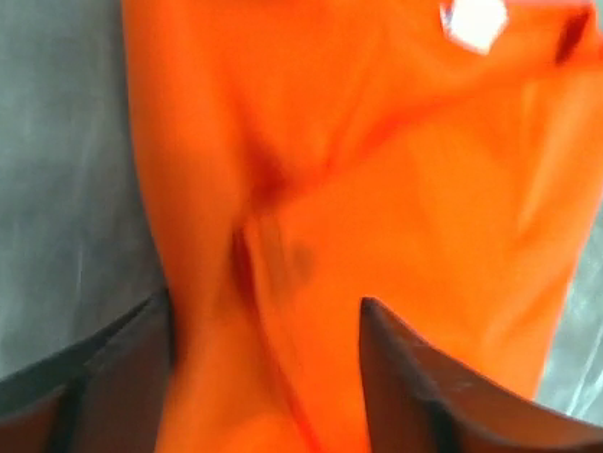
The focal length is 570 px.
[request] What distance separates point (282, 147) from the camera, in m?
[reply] Depth: 0.172 m.
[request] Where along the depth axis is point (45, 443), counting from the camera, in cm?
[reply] Estimated at 7.2 cm.
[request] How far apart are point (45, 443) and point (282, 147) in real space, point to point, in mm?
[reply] That's roughly 116 mm.
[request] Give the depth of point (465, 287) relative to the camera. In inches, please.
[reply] Estimated at 9.0 in.
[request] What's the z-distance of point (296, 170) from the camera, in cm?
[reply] About 17.6 cm.
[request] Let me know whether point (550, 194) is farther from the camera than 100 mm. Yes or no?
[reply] Yes.
